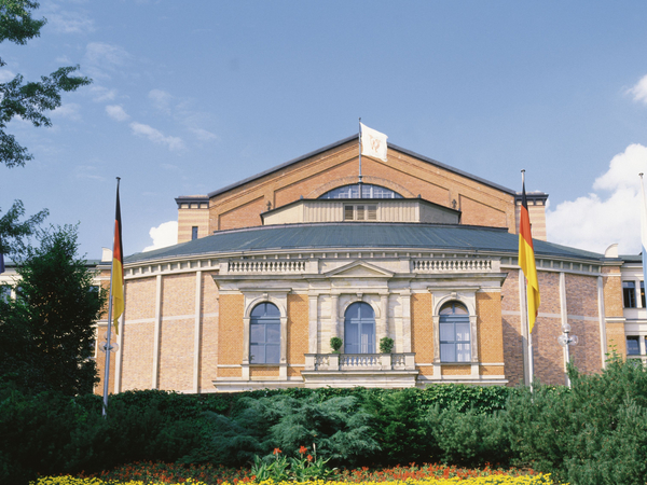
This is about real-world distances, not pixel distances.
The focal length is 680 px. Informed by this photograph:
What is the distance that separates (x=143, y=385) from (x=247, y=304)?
1233 centimetres

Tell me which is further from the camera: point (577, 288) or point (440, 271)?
point (577, 288)

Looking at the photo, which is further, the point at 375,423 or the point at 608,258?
the point at 608,258

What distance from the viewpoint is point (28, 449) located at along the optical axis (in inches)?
656

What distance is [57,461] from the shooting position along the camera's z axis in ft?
55.9

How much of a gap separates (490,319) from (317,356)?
8.44m

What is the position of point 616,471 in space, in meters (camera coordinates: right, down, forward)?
(5.74, 4.49, 13.10)

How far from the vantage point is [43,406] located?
17.5m

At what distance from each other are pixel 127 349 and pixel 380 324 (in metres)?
18.2

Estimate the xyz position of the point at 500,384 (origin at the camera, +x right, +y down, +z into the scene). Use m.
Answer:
(8.21, 6.56, 31.10)

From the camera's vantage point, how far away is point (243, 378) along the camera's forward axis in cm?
3211

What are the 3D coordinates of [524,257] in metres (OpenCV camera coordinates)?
(7.01, 0.51, 23.40)

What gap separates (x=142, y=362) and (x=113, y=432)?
2332 cm

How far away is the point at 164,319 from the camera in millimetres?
41266

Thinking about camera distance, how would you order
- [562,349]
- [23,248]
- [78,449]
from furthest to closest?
[562,349]
[23,248]
[78,449]

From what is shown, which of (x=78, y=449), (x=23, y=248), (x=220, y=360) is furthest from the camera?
(x=220, y=360)

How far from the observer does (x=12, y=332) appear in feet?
90.5

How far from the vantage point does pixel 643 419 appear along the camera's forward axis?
13203 millimetres

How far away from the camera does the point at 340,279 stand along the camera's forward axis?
3287 cm

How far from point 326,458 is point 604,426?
7.12m

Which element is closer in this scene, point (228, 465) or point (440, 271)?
point (228, 465)

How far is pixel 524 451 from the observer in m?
16.7

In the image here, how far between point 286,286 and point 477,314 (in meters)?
9.30
